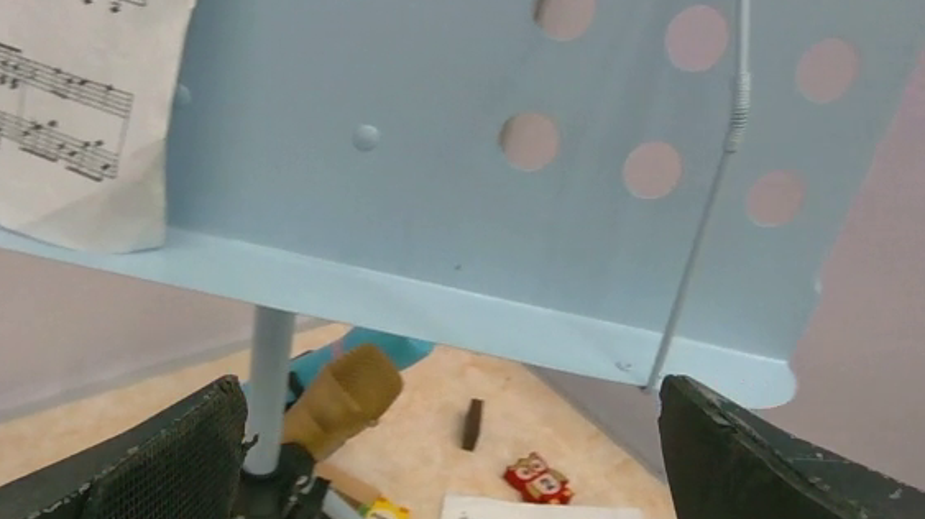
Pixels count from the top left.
How far to go forward till I'm level with the pale-blue music rack at (437, 55) (cm)? Number only.
12.5
Could you estimate how far the gold microphone at (344, 394) is from the fingertips of the gripper (cm)? Number only.
27.9
